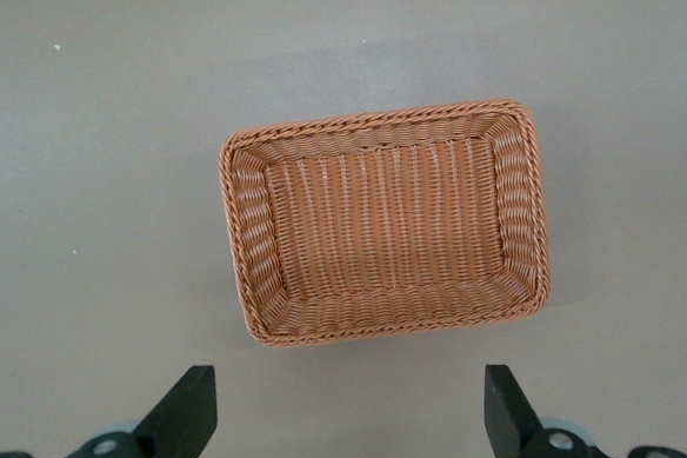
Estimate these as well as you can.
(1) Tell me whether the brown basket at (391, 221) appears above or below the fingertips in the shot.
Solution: above
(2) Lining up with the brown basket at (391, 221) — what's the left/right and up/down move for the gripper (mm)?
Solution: 23mm to the right, 6mm up
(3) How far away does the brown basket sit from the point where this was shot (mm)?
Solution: 547mm
